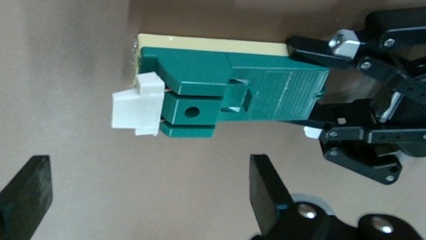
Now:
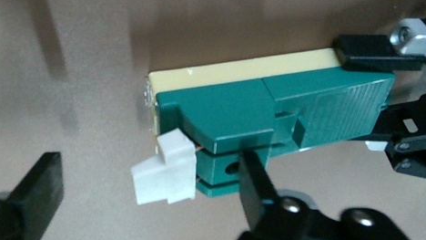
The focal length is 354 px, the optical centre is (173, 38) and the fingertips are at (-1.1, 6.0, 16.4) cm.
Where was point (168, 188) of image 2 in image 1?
[138, 118]
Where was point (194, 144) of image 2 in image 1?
[164, 85]
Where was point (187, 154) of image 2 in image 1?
[158, 90]
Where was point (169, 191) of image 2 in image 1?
[139, 121]
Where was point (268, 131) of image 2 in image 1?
[221, 85]
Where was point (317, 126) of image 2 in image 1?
[263, 100]
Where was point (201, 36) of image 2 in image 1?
[184, 12]
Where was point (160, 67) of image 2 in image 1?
[148, 30]
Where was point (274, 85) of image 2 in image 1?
[234, 58]
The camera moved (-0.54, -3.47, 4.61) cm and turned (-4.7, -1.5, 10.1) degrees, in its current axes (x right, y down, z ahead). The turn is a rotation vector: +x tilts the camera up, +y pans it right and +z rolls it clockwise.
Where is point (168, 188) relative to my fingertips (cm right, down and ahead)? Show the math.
Same point in image 1: (138, 118)
Lens distortion: small
With the camera's turn undone = (138, 118) rotated by (4.7, 1.5, -10.1) degrees = (160, 92)
Parallax in y = 92 - 188 = -96 px
Pixels from centre = 92 - 38 = 54 px
Depth = (focal length · move down - pixels from centre · move ahead) / parallax = (354 · (-3.47) - 54 · 4.61) / (-96) = (-1228.38 - 248.94) / (-96) = -1477.32 / (-96) = 15.4 cm
Right of the camera = (x - centre x) · depth / focal length = (168 - 173) · 15.4 / 354 = -0.2 cm
Down from the camera = (y - centre y) · depth / focal length = (188 - 38) · 15.4 / 354 = 6.5 cm
Offset = (right, down, depth) - fingertips = (-0.2, 6.5, 15.4) - (-1.1, 6.0, 16.4) = (0.9, 0.5, -1.0) cm
Is that point where the fingertips would close? yes
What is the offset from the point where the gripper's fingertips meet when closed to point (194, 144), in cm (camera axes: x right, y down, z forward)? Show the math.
Same point in image 1: (164, 85)
Lens distortion: small
With the camera's turn undone = (164, 85) rotated by (4.7, 1.5, -10.1) degrees = (179, 56)
Parallax in y = 56 - 144 = -88 px
Pixels from centre = 56 - 38 = 18 px
Depth = (focal length · move down - pixels from centre · move ahead) / parallax = (354 · (-3.47) - 18 · 4.61) / (-88) = (-1228.38 - 82.98) / (-88) = -1311.36 / (-88) = 14.9 cm
Right of the camera = (x - centre x) · depth / focal length = (194 - 173) · 14.9 / 354 = 0.9 cm
Down from the camera = (y - centre y) · depth / focal length = (144 - 38) · 14.9 / 354 = 4.5 cm
Offset = (right, down, depth) - fingertips = (0.9, 4.5, 14.9) - (-1.1, 6.0, 16.4) = (2.0, -1.5, -1.5) cm
Is that point where the fingertips would close? maybe
